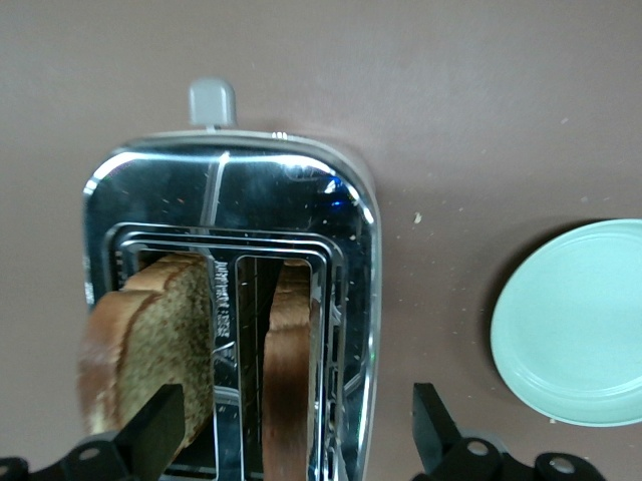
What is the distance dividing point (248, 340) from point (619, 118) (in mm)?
342

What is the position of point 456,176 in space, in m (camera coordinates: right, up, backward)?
(0.117, 0.060, -0.342)

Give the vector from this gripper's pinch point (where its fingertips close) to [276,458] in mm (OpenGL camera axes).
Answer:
(-11, -32, -6)

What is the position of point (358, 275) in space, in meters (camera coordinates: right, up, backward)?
(0.016, -0.014, -0.183)

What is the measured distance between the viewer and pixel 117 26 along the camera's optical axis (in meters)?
0.34

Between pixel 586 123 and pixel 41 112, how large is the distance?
0.49 meters

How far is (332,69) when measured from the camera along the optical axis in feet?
1.08

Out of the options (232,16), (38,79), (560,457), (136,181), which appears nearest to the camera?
(560,457)

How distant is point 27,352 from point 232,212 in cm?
41.6

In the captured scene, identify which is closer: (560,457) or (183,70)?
(560,457)

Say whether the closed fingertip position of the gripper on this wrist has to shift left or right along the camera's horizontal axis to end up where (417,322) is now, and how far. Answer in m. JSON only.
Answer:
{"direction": "right", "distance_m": 0.102}

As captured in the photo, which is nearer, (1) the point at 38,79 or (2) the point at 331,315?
(2) the point at 331,315

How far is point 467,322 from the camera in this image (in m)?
0.38

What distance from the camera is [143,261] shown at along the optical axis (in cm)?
20.0

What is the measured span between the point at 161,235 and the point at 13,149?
30.7 centimetres

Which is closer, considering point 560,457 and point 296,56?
point 560,457

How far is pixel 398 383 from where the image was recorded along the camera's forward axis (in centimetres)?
40.0

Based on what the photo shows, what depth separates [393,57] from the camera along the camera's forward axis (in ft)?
1.06

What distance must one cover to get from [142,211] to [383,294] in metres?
0.25

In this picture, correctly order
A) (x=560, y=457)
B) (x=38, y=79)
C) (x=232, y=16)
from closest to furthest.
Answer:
(x=560, y=457)
(x=232, y=16)
(x=38, y=79)

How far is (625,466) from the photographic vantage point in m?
0.40

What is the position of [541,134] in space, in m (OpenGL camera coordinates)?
(0.184, 0.093, -0.327)

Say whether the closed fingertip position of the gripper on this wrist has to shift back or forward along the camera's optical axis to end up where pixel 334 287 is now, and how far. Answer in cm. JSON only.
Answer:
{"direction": "forward", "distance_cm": 2.1}

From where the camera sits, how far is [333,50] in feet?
1.07

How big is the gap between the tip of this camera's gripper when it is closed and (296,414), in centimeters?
1.1

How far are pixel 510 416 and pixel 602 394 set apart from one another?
0.285 ft

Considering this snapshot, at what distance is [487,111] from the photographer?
0.33 metres
